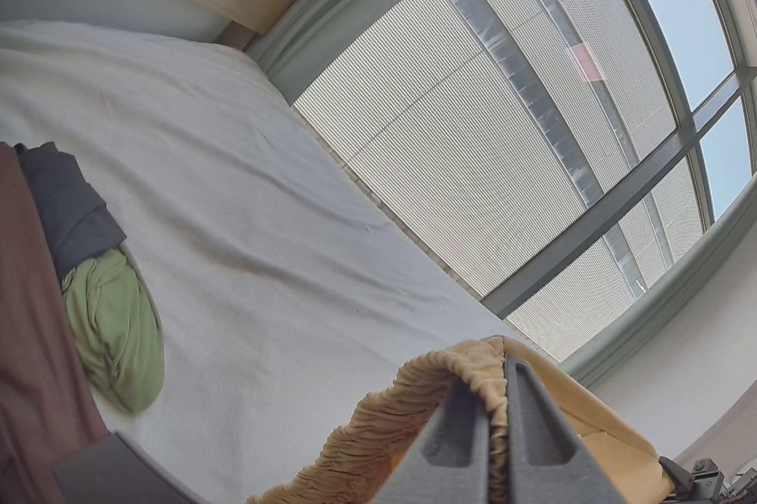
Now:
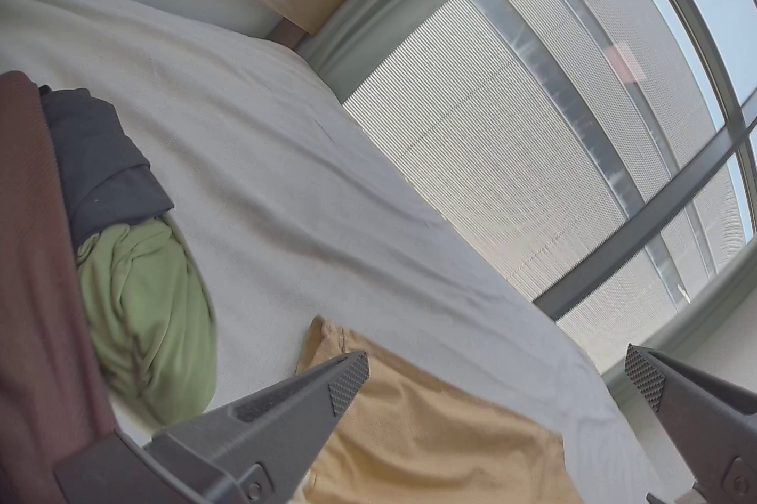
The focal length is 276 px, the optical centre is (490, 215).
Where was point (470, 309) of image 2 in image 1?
[407, 308]
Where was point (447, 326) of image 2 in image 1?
[377, 327]
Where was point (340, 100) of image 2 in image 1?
[289, 101]
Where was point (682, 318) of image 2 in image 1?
[635, 310]
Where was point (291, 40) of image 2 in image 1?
[241, 41]
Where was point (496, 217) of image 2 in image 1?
[451, 211]
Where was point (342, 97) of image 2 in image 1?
[292, 96]
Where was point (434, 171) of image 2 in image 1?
[388, 166]
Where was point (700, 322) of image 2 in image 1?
[658, 314]
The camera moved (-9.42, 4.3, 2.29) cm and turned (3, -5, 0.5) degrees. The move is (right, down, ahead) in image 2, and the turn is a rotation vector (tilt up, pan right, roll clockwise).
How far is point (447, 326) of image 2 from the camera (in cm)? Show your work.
Match in image 1: (377, 327)
Lens distortion: too large to triangulate
Depth by eye ≈ 45.8 cm
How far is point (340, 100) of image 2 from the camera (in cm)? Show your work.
Match in image 1: (289, 101)
Lens distortion: too large to triangulate
Depth by eye ≈ 88.2 cm
